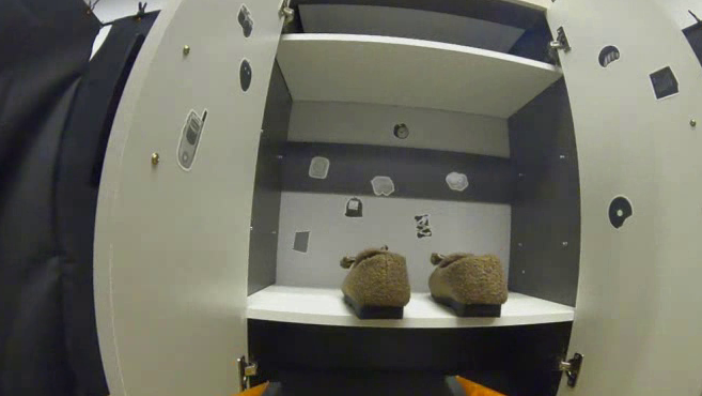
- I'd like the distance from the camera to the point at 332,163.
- 29.5 inches
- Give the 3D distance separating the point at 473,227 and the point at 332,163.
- 14.1 inches
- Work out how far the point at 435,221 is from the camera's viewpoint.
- 29.1 inches
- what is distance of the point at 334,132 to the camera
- 29.9 inches
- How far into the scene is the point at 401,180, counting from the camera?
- 29.6 inches
